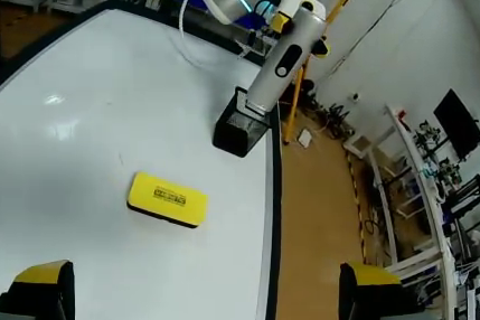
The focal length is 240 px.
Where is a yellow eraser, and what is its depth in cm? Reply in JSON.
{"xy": [154, 197], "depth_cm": 31.6}
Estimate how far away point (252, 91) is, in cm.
36.5
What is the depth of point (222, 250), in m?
0.334
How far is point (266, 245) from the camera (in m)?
0.367
